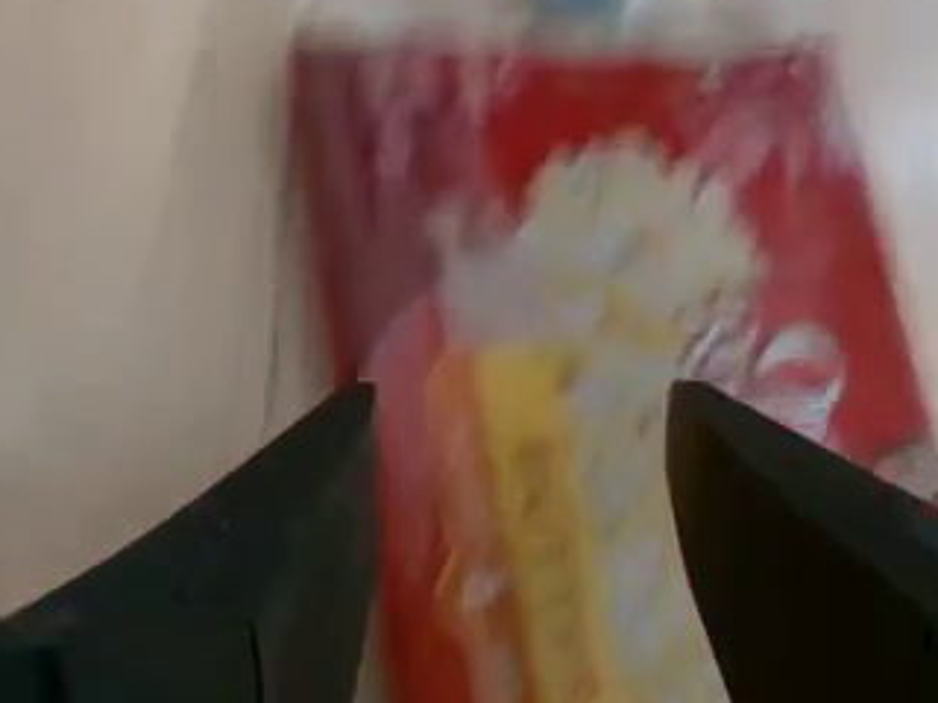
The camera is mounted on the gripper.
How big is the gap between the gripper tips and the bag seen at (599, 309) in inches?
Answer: 1.3
